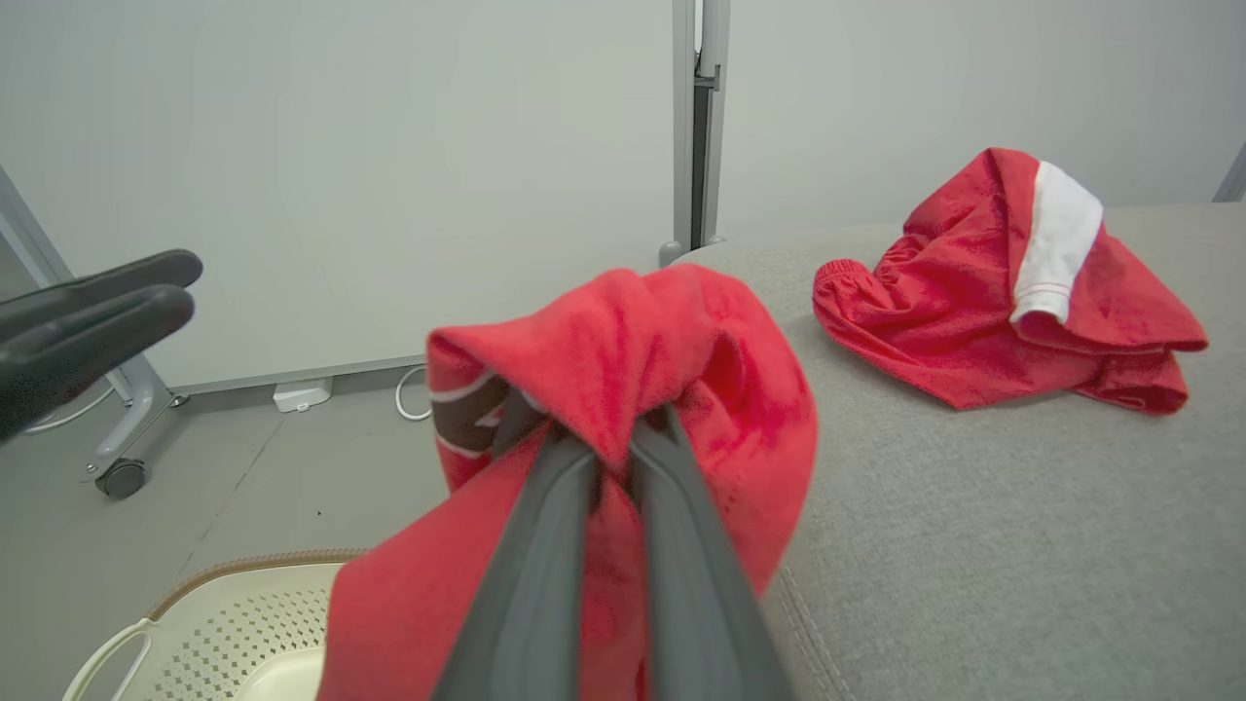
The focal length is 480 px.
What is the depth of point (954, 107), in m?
0.725
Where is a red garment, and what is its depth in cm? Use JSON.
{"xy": [1009, 308], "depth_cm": 25.7}
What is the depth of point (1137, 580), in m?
0.186
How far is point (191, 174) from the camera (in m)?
0.645
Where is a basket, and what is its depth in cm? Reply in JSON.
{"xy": [231, 631], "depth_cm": 46.2}
